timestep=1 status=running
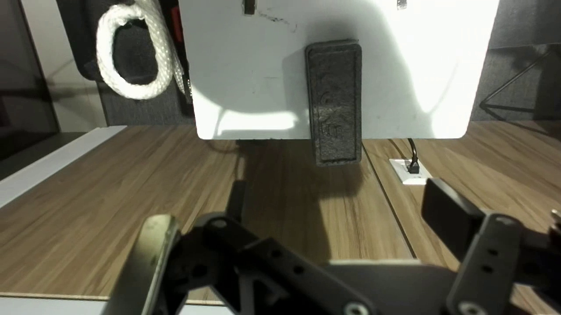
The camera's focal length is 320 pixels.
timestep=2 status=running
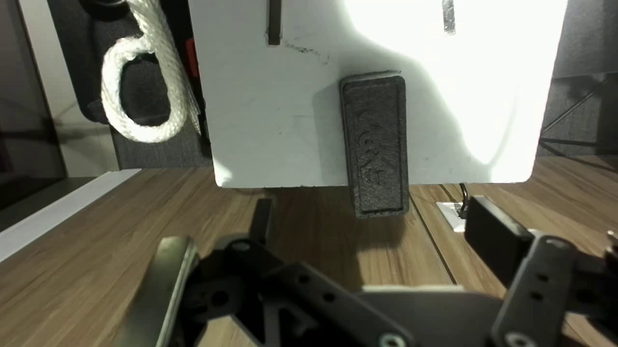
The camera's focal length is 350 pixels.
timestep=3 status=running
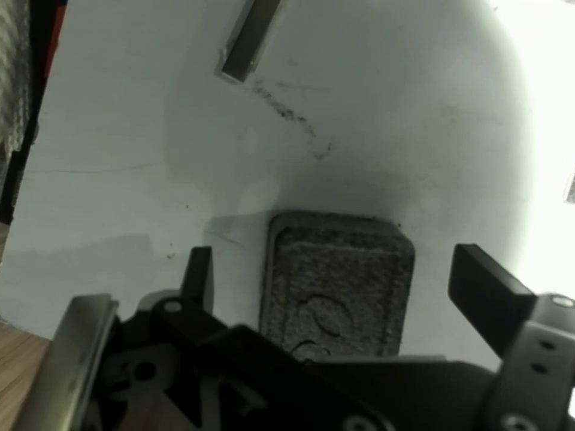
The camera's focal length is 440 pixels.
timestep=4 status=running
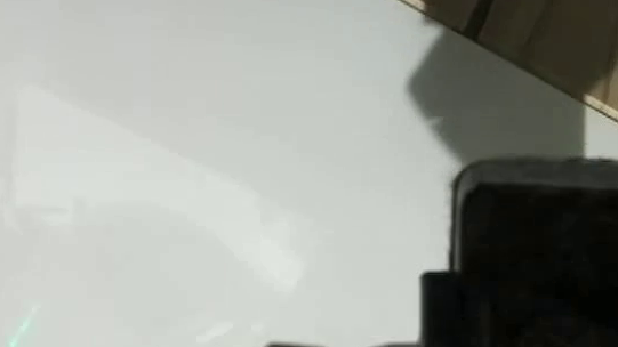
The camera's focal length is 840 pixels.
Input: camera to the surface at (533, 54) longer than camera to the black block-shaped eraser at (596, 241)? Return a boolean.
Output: True
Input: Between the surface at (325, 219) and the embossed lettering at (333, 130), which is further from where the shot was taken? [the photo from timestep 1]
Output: The surface at (325, 219).
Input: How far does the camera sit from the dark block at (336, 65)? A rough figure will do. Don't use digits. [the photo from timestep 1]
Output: Three hundred eight millimetres.
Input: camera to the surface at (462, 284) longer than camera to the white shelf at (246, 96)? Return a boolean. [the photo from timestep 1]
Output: False
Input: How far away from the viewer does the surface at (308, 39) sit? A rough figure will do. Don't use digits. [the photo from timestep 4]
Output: Five hundred sixty-seven millimetres.
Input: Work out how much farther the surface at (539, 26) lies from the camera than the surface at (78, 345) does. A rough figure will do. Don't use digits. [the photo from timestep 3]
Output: Seventy-nine millimetres.
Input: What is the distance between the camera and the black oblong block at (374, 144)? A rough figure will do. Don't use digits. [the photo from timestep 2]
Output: Three hundred four millimetres.
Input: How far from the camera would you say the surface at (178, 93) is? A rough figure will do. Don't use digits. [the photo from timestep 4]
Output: Five hundred fifty-nine millimetres.
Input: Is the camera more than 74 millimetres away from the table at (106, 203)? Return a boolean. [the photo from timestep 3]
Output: True
